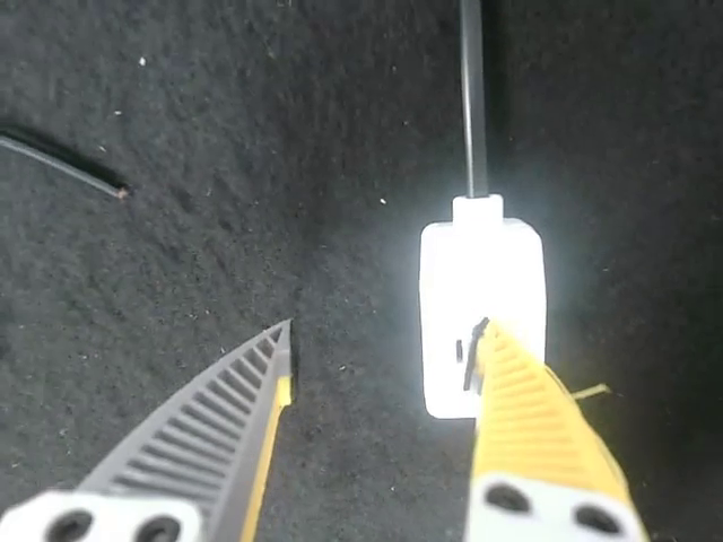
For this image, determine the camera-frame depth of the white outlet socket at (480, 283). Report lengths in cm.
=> approximately 12.4 centimeters
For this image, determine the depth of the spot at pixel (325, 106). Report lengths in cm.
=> approximately 12.9 centimeters
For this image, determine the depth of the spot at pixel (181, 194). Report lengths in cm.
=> approximately 14.0 centimeters
